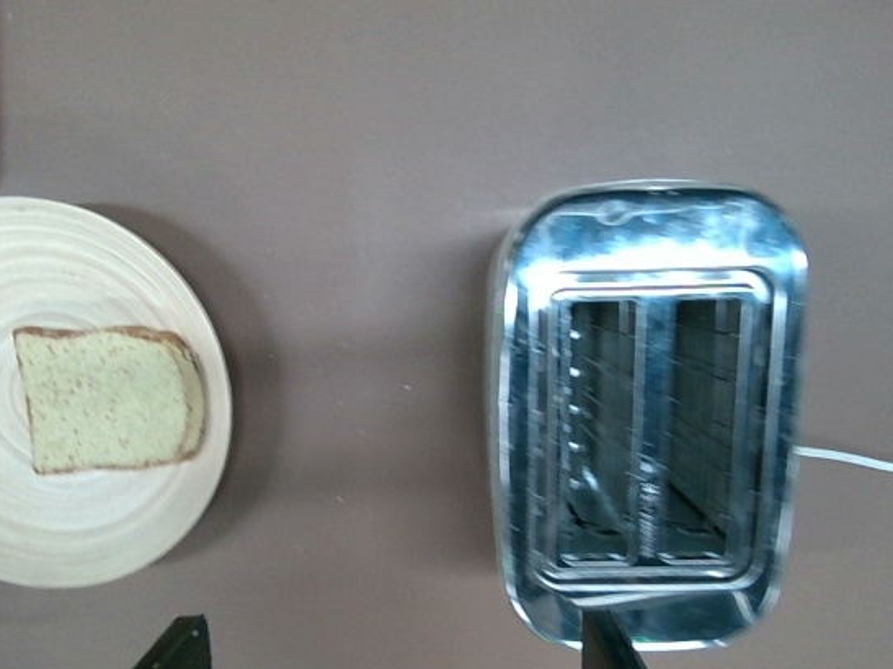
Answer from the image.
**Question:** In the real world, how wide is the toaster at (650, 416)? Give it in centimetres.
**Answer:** 15.7 centimetres wide.

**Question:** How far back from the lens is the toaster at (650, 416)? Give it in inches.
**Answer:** That's 12.6 inches.

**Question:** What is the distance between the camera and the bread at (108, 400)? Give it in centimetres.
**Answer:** Its depth is about 48.1 centimetres.

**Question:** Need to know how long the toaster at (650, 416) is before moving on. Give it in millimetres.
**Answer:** Best guess, 246 millimetres.

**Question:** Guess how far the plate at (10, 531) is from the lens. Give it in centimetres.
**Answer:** I'd estimate 52.2 centimetres.

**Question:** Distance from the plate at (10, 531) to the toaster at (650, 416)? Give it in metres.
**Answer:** ~0.517 metres

